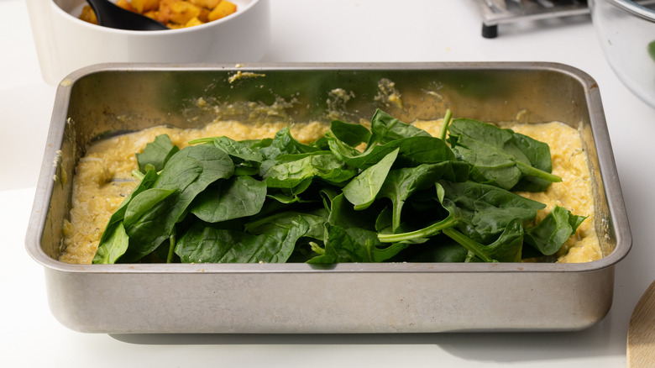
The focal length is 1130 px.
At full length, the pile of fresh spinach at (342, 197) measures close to 0.27 m.
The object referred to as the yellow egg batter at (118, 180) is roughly 0.32 m long.
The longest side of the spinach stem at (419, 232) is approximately 0.04 m.
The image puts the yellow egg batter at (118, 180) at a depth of 0.72 m.
